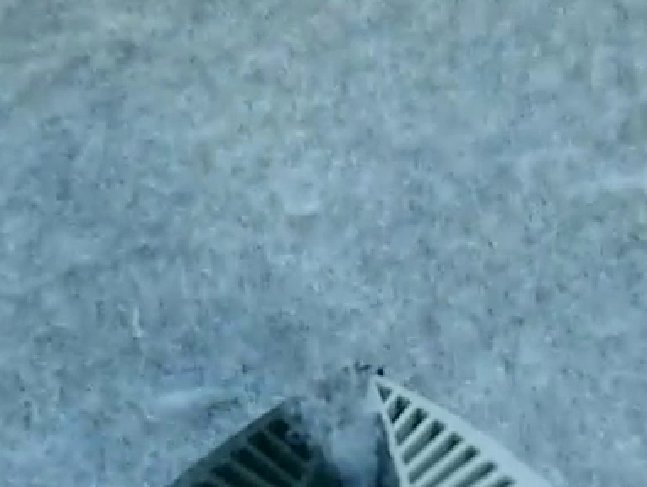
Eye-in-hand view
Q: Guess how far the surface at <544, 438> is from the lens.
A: approximately 13.7 centimeters
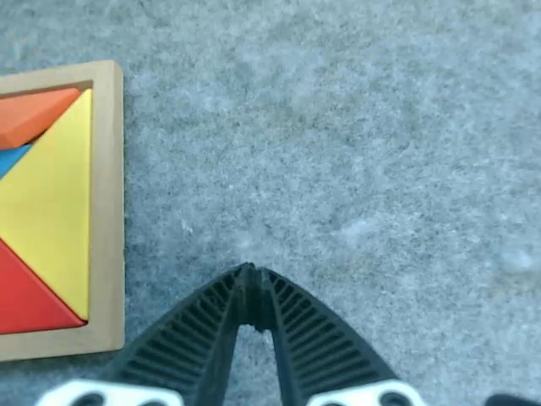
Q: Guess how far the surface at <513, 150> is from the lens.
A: approximately 14.7 centimeters
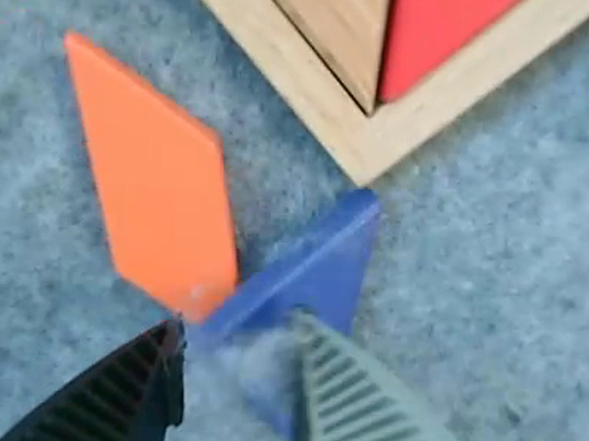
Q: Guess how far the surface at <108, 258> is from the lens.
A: approximately 14.3 centimeters
